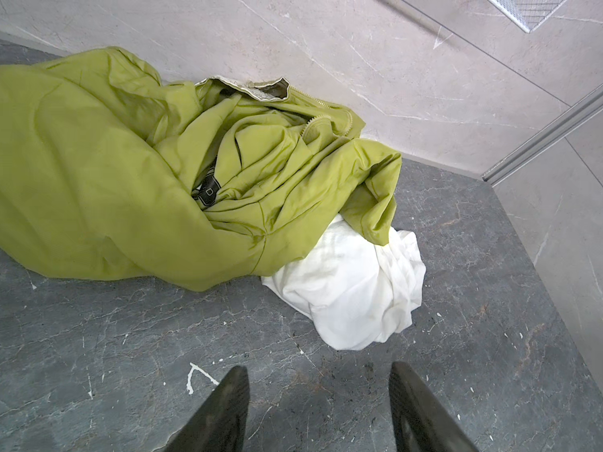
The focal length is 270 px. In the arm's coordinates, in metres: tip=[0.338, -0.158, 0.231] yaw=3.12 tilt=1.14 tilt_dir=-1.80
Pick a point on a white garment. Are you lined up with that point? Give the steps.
White garment: at (355, 285)
Going straight down, the gripper lands at: (222, 422)
Gap right in the image ≈ 0.121 m
Gap up in the image ≈ 0.130 m
Image right, in the arm's axes = (cos(yaw), sin(yaw)) = (cos(3.12), sin(3.12)) = (-1.000, 0.022)
Image up, in the arm's axes = (-sin(yaw), cos(yaw)) = (-0.022, -1.000)
Move = gap right × image right + gap up × image up = 0.121 × (-1.000, 0.022) + 0.130 × (-0.022, -1.000) = (-0.124, -0.127) m
Target = tip + move = (0.338, -0.158) + (-0.124, -0.127) = (0.214, -0.285) m
Length of the move = √((-0.124)² + (-0.127)²) = 0.177 m
Lined up (within 0.02 m)? 0.177 ≥ 0.02, so no
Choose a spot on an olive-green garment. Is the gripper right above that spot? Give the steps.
Olive-green garment: at (78, 151)
Going straight down, the gripper lands at: (222, 422)
Gap right in the image ≈ -0.176 m
Gap up in the image ≈ 0.184 m
Image right, in the arm's axes = (cos(yaw), sin(yaw)) = (cos(3.12), sin(3.12)) = (-1.000, 0.022)
Image up, in the arm's axes = (-sin(yaw), cos(yaw)) = (-0.022, -1.000)
Move = gap right × image right + gap up × image up = -0.176 × (-1.000, 0.022) + 0.184 × (-0.022, -1.000) = (0.172, -0.188) m
Target = tip + move = (0.338, -0.158) + (0.172, -0.188) = (0.510, -0.346) m
Length of the move = √(0.172² + (-0.188)²) = 0.255 m
Lined up (within 0.02 m)? 0.255 ≥ 0.02, so no
